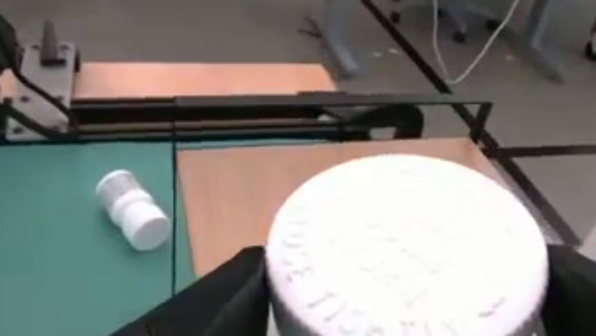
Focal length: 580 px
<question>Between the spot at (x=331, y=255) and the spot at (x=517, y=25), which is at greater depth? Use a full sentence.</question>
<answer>As for the spot at (x=331, y=255) and the spot at (x=517, y=25), the farther away is the spot at (x=517, y=25).</answer>
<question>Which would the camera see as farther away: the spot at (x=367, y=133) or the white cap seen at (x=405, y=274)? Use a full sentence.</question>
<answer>Ranking the spot at (x=367, y=133) and the white cap seen at (x=405, y=274) by depth, the farther comes out as the spot at (x=367, y=133).</answer>
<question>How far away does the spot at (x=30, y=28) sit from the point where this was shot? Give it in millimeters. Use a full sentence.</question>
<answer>The camera sees the spot at (x=30, y=28) at a depth of 2572 mm.</answer>
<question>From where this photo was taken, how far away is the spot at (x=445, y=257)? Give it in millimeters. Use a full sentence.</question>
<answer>In this image, the depth of the spot at (x=445, y=257) is roughly 97 mm.</answer>
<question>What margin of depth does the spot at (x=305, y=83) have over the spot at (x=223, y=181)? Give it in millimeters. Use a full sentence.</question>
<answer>The range offset of the spot at (x=305, y=83) beyond the spot at (x=223, y=181) is 393 mm.</answer>
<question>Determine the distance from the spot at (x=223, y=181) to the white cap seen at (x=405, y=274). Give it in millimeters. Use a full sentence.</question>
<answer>The white cap seen at (x=405, y=274) lies at a distance from the spot at (x=223, y=181) of about 227 mm.</answer>
